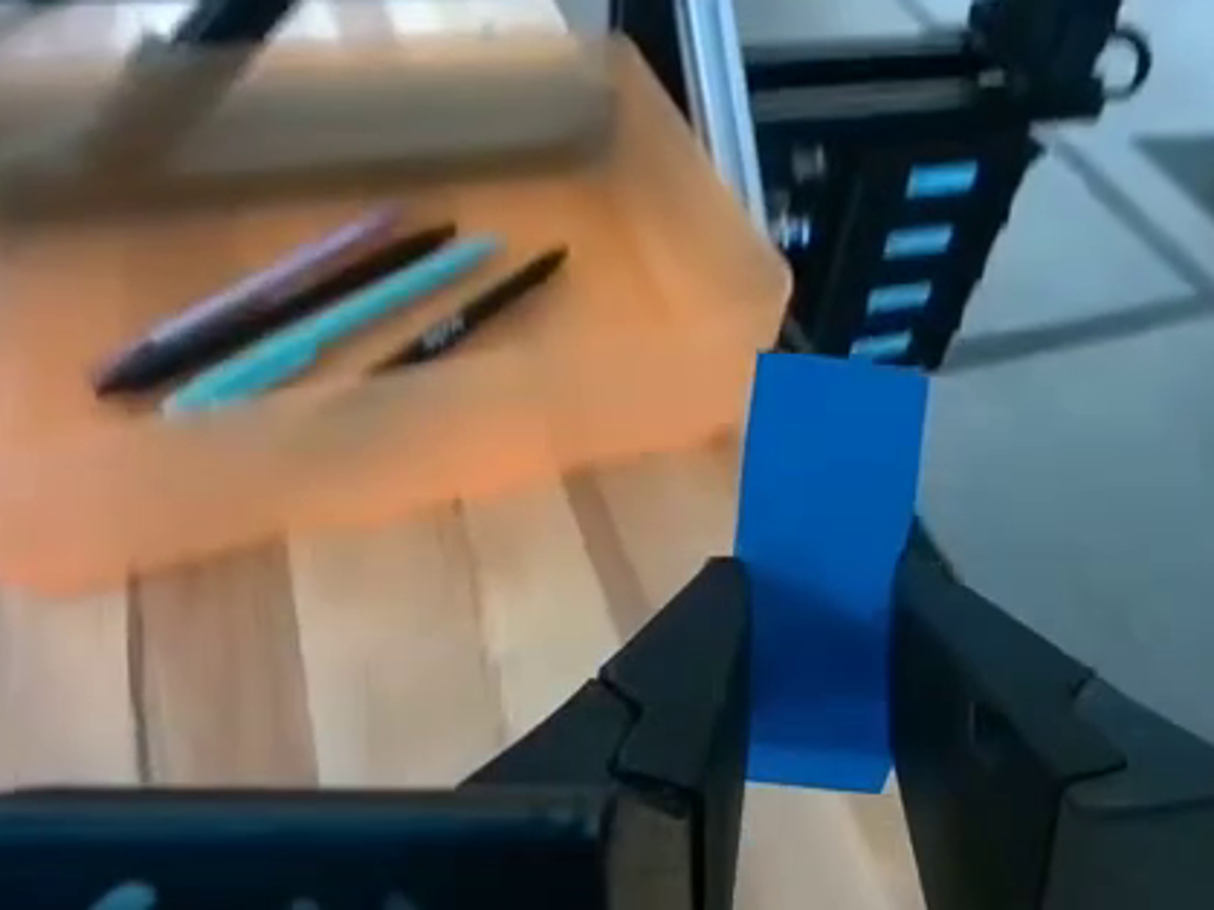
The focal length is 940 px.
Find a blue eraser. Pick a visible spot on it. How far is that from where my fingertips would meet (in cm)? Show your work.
Where the fingertips would meet: at (826, 608), depth ~ 11.0 cm
Blue eraser: at (838, 407), depth ~ 10.0 cm
Ahead = object depth - fingertip depth = 10.0 - 11.0 = -1.0 cm
Right of the fingertips ~ 0.0 cm
Down from the fingertips ~ -2.3 cm
Distance = sqrt(ahead**2 + right**2 + down**2) = sqrt((-1.0)**2 + 0.0**2 + (-2.3)**2) = 2.5 cm
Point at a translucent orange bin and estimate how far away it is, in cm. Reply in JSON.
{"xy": [79, 491], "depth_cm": 24.4}
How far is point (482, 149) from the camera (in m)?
0.410
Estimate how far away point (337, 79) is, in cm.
37.2
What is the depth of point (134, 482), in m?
0.249
